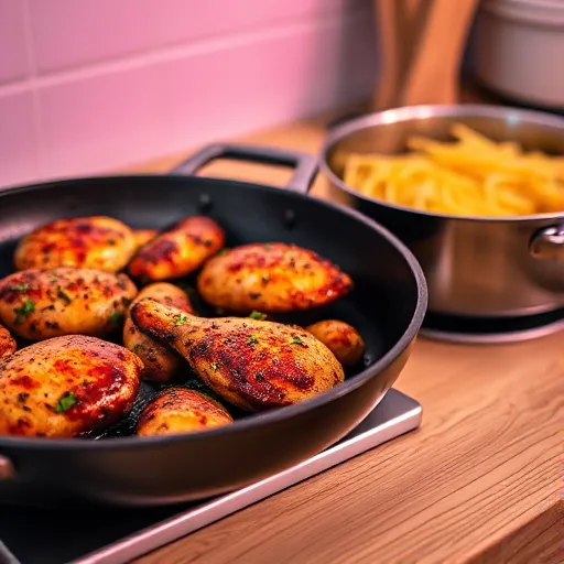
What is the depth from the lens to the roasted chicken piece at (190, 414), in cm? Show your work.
Edges: (136, 430), (232, 419)
True size parallel to the image plane ≈ 7.9 cm
Size in pixels = √((232 - 136)² + (430 - 419)²) = 97 px
Focal length ≈ 890 px
Depth = focal length · true size / size in pixels = 890 · 7.9 / 97 = 72.5 cm
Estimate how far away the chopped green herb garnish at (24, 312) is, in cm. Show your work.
Edges: (15, 318), (35, 302)
True size parallel to the image plane ≈ 2.6 cm
Size in pixels = √((35 - 15)² + (318 - 302)²) = 26 px
Depth = focal length · true size / size in pixels = 890 · 2.6 / 26 = 89.0 cm
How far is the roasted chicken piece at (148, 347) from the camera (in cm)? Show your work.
Edges: (169, 283), (146, 378)
True size parallel to the image plane ≈ 9.5 cm
Size in pixels = √((169 - 146)² + (378 - 283)²) = 98 px
Depth = focal length · true size / size in pixels = 890 · 9.5 / 98 = 86.3 cm
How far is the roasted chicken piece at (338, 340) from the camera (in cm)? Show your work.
Edges: (316, 322), (358, 362)
True size parallel to the image plane ≈ 5.8 cm
Size in pixels = √((358 - 316)² + (362 - 322)²) = 58 px
Depth = focal length · true size / size in pixels = 890 · 5.8 / 58 = 89.0 cm
